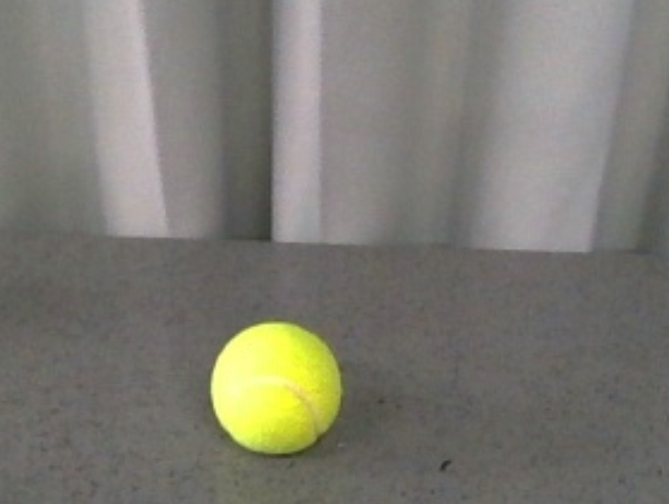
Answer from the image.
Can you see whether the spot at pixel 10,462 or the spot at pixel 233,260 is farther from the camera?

the spot at pixel 233,260

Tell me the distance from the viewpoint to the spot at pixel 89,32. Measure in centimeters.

around 62.7 centimetres

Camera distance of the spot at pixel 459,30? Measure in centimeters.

around 65.5 centimetres

